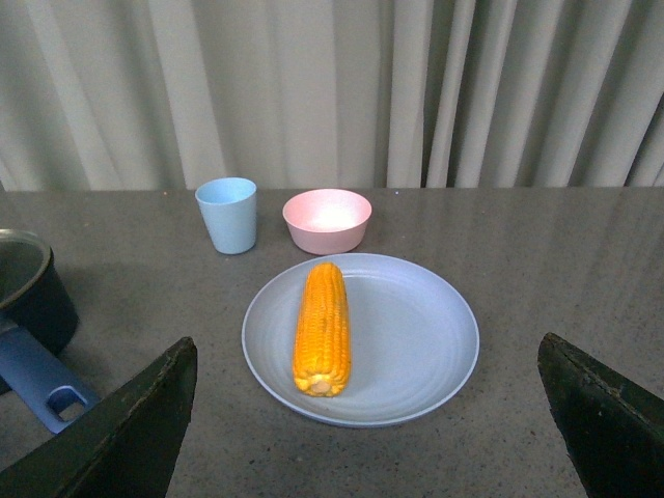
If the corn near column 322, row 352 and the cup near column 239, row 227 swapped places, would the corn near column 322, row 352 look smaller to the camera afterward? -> yes
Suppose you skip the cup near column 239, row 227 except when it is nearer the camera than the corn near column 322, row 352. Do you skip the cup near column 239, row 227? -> yes
